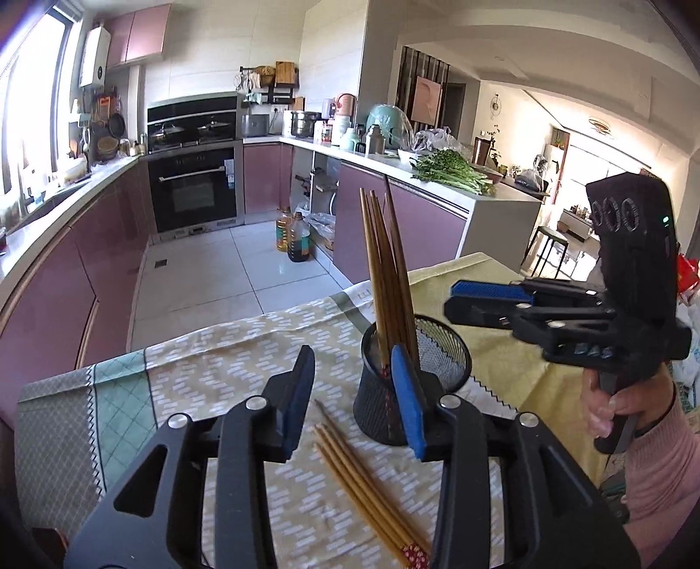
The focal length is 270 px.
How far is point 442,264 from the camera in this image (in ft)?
1.66

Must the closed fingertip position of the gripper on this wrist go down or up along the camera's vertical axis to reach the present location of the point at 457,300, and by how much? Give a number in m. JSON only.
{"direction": "up", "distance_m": 0.024}

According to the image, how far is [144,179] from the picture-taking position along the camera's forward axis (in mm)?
1531

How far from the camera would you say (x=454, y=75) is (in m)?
3.16

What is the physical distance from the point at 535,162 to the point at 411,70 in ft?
13.15

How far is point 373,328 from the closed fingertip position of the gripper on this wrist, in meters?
0.09

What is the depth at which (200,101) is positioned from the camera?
5.662 ft

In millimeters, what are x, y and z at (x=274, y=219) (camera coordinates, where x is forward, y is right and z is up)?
(2404, -729, 597)

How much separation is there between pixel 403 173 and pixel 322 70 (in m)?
1.71

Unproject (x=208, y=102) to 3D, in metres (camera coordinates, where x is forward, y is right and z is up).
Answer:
(1.773, -1.311, 1.640)

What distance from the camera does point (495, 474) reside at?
7.07 inches

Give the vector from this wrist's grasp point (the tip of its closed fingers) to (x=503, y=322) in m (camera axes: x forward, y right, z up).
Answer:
(0.003, 0.085, 0.012)

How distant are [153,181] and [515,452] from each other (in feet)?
7.89

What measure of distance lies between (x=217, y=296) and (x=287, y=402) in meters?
1.58

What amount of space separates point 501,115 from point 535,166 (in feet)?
5.93

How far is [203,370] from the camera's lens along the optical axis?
25.2 cm

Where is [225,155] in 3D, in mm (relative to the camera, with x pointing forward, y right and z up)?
(1838, -1031, 1037)

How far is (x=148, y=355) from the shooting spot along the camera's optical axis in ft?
0.80

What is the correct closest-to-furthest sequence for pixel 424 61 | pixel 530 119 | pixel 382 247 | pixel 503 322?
1. pixel 503 322
2. pixel 382 247
3. pixel 424 61
4. pixel 530 119

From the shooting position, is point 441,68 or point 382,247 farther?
point 441,68

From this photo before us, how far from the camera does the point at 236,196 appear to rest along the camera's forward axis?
2.10 meters

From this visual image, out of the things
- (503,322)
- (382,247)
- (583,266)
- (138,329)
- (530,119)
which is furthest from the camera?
(530,119)

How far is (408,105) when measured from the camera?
118.36 inches

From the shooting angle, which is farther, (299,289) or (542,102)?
(542,102)

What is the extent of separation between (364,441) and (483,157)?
128.4 cm

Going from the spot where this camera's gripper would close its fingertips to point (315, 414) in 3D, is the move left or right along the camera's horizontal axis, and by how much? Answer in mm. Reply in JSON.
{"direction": "left", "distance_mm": 36}
